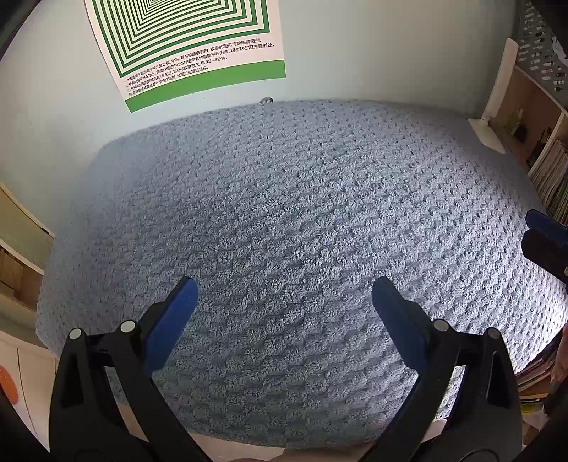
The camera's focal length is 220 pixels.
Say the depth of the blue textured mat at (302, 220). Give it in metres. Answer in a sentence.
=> Measured from the camera, the blue textured mat at (302, 220) is 0.320 m away.
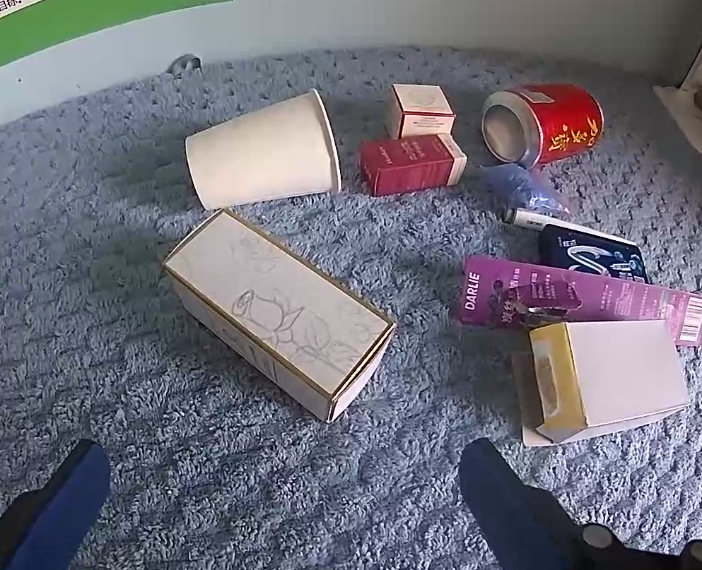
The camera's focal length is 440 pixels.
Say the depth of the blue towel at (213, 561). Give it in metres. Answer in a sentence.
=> Measured from the camera, the blue towel at (213, 561) is 0.176 m away.
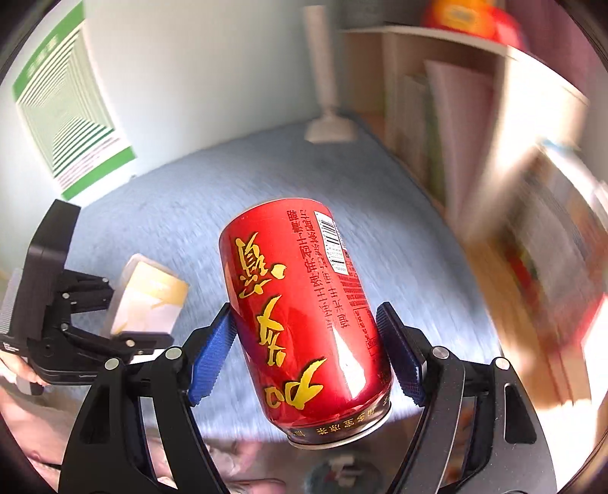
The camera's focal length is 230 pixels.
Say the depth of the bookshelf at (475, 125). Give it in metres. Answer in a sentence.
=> Measured from the camera, the bookshelf at (475, 125) is 0.219 m away.
